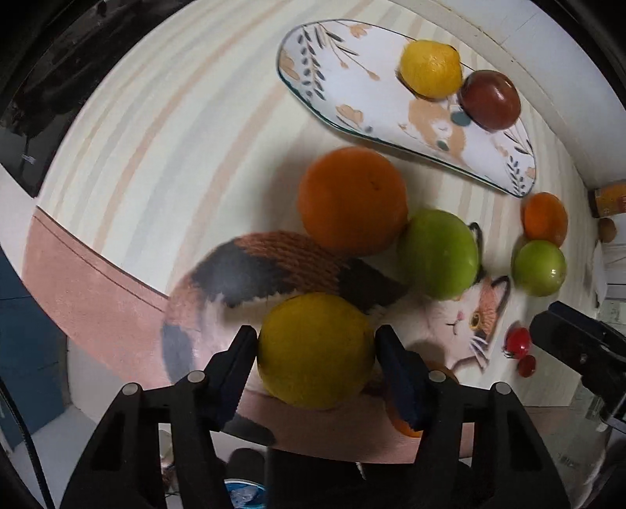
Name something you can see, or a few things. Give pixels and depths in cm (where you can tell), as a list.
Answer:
- yellow-green citrus fruit [315, 350]: 9.8 cm
- green apple [438, 252]: 11.3 cm
- yellow citrus [430, 68]
- oval floral plate [352, 78]: 15.5 cm
- sauce bottle [608, 200]
- cat-print mat [243, 274]: 14.8 cm

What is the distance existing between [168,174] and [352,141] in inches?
5.43

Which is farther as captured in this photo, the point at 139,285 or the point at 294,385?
the point at 139,285

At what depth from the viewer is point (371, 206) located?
11.0cm

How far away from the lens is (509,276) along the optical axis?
0.182 m

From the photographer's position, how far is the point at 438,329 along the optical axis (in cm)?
16.8

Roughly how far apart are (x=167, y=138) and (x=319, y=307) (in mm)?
168

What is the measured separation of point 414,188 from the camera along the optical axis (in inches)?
6.57

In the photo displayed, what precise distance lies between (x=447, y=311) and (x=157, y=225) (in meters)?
0.227

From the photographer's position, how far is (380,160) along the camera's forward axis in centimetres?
11.6

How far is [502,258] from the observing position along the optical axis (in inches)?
7.13

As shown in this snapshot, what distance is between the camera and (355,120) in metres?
0.150

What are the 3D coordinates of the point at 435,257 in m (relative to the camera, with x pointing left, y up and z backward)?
(-0.063, 0.004, -0.114)

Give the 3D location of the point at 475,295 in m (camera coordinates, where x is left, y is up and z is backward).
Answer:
(-0.141, -0.025, -0.174)

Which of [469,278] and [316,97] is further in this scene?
[316,97]

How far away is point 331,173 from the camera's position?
11.1 centimetres

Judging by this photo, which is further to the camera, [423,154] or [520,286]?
[520,286]

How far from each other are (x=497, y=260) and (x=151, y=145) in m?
0.316
